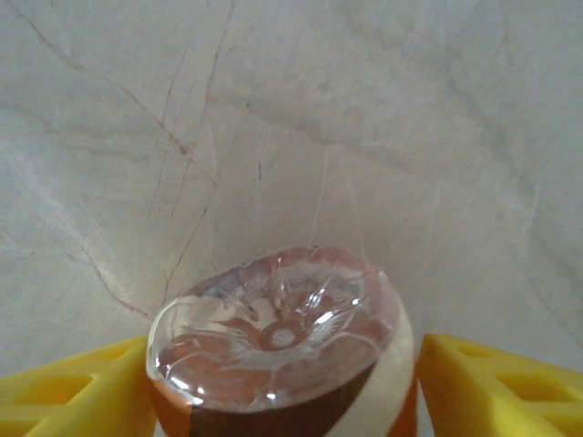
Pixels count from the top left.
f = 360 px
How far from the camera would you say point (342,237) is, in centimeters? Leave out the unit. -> 11.5
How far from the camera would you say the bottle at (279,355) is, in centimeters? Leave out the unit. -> 6.8
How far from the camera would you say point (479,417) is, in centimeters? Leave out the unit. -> 6.6
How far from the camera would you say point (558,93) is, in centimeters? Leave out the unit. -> 10.9
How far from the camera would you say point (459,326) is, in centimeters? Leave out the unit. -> 12.6
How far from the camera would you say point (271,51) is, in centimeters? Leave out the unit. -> 10.1
